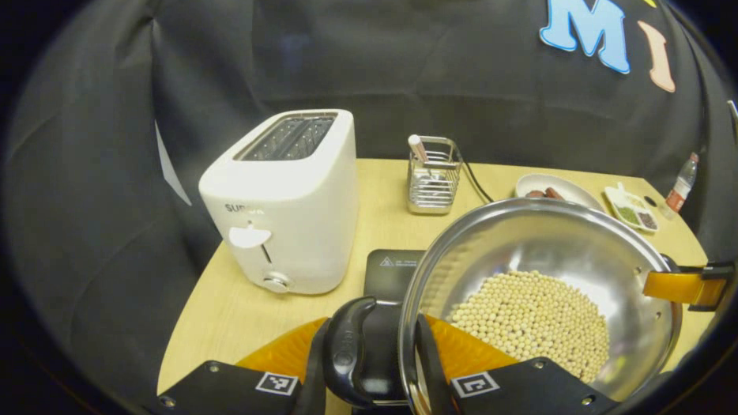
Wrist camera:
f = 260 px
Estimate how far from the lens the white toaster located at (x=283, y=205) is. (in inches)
around 7.0 inches
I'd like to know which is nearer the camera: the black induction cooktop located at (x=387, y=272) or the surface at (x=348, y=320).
the surface at (x=348, y=320)
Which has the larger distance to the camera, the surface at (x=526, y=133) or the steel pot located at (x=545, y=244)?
the surface at (x=526, y=133)
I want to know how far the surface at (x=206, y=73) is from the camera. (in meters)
around 0.413 meters
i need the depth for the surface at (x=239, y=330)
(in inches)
around 9.0 inches
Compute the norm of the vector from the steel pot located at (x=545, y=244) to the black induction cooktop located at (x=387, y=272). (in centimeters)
around 17.3 centimeters
